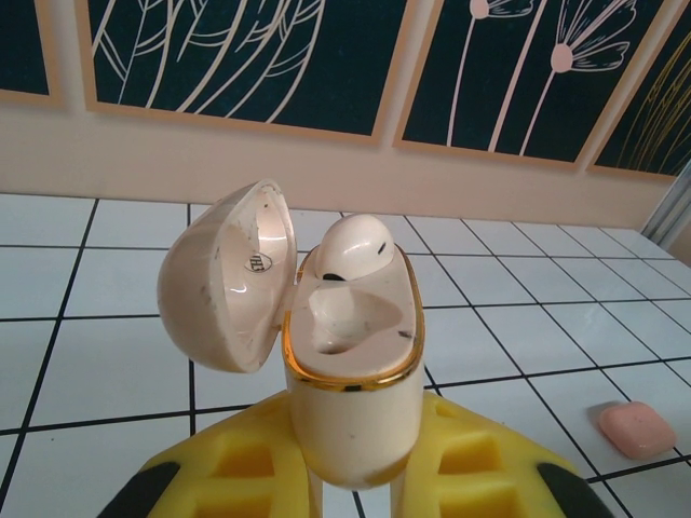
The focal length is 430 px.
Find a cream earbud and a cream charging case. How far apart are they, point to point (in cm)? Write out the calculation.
Cream earbud: at (356, 248), depth: about 8.2 cm
Cream charging case: at (353, 334), depth: about 7.3 cm
Gap in the image plane: about 1.5 cm
Depth gap = 8.2 - 7.3 = 0.9 cm
Total distance = sqrt(gap in the image plane^2 + depth gap^2) = sqrt(1.5^2 + 0.9^2) = 1.7 cm
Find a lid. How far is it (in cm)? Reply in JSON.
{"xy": [205, 308], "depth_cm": 6.6}
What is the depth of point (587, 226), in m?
0.767
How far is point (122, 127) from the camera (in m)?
0.457
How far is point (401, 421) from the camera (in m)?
0.064
